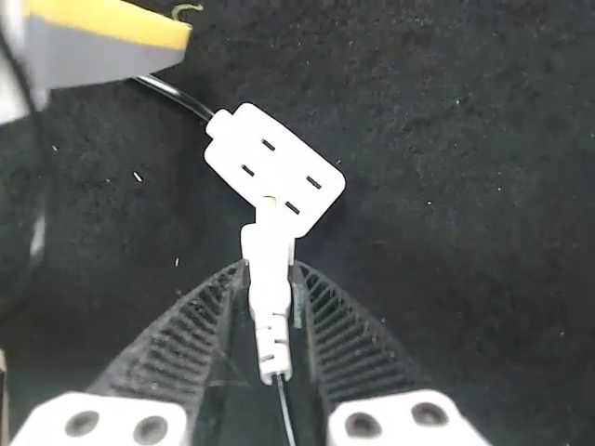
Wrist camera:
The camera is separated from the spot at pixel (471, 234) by 164 mm.
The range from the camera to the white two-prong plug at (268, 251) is 125 mm.
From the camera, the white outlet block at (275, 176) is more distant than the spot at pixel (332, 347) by 55 mm.
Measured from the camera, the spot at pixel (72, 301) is 177 mm away.
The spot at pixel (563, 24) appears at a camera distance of 158 mm.
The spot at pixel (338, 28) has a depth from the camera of 163 mm.
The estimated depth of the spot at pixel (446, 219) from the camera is 165 mm.
